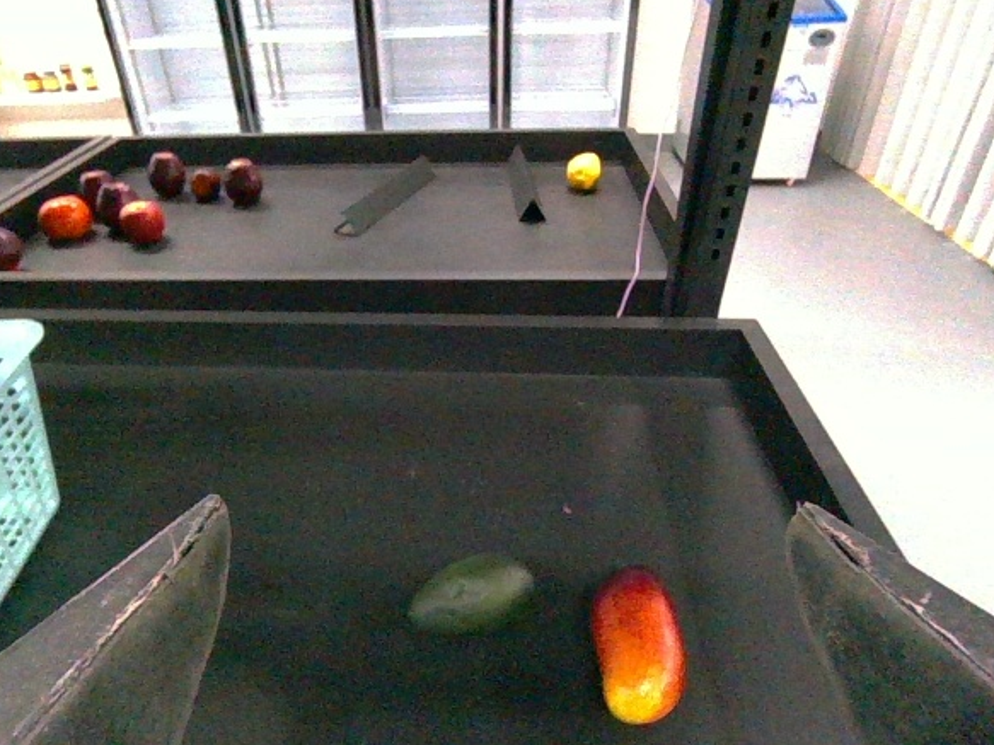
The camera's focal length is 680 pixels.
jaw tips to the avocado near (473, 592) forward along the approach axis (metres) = 0.28
